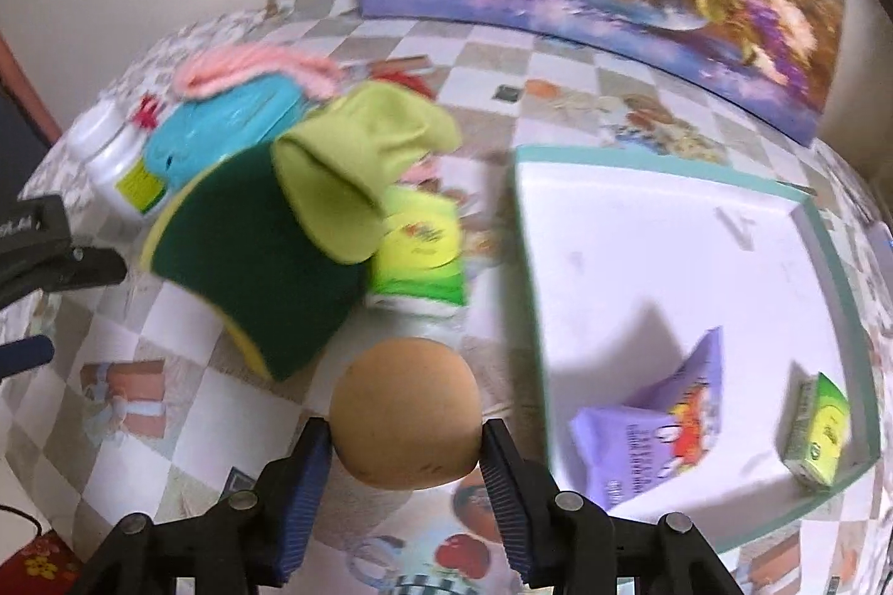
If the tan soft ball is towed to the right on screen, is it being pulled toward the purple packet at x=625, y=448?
yes

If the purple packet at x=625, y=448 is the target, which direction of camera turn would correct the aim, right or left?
right

